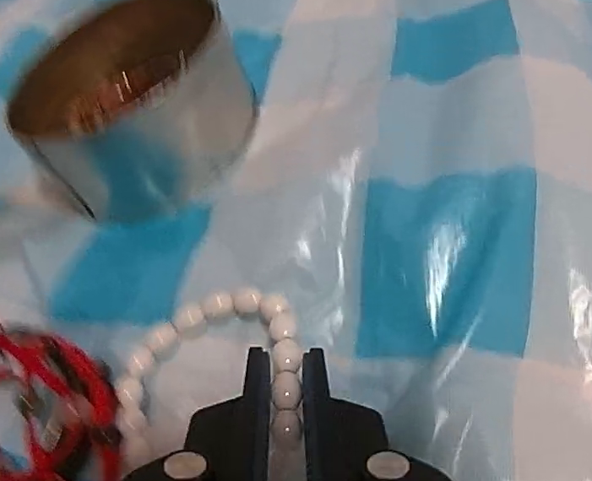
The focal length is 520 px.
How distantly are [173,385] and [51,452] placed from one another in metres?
0.040

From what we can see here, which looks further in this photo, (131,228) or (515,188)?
(131,228)

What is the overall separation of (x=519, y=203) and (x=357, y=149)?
56mm

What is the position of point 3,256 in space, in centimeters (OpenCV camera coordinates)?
(-12.1, 0.7, 19.2)

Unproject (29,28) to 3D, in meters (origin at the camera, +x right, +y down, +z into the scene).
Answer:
(-0.156, -0.124, 0.257)

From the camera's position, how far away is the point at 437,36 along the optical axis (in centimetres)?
20.3

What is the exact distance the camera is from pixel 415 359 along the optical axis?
13.2 cm

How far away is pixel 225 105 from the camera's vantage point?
0.186 m

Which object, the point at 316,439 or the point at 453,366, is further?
the point at 453,366

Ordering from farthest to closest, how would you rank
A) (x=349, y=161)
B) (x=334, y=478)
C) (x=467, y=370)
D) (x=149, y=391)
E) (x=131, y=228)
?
1. (x=131, y=228)
2. (x=349, y=161)
3. (x=149, y=391)
4. (x=467, y=370)
5. (x=334, y=478)

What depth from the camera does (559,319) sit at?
12.2 centimetres

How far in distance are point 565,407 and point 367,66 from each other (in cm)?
15.2

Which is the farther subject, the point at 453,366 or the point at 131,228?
the point at 131,228

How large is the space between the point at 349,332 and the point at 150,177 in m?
0.091

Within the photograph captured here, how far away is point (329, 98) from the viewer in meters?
0.201

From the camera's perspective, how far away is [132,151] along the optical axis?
170mm

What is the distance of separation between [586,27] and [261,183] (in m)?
0.181

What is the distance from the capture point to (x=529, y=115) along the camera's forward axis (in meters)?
0.150

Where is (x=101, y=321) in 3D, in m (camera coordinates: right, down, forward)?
(-0.064, 0.027, 0.161)

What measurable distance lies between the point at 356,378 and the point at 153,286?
71mm

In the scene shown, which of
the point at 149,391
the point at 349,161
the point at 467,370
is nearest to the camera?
the point at 467,370

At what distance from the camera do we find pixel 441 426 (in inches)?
4.49

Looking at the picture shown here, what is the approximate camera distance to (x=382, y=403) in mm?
130
